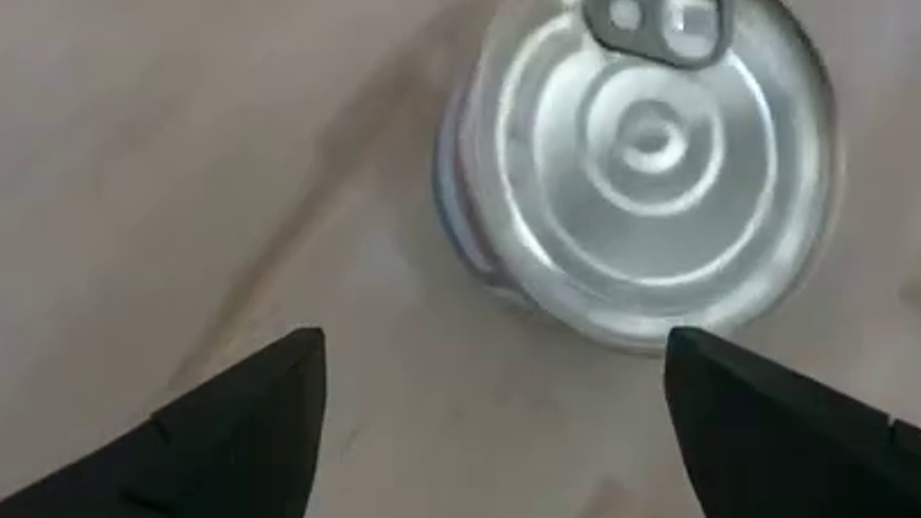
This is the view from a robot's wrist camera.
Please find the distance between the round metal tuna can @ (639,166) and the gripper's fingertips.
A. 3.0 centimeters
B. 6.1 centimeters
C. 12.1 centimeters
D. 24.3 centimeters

B.

